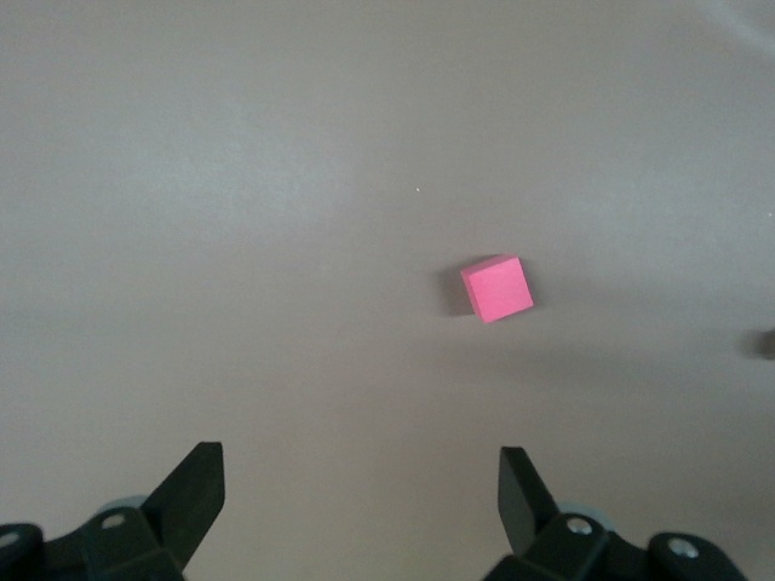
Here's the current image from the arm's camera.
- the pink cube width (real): 6.5 cm.
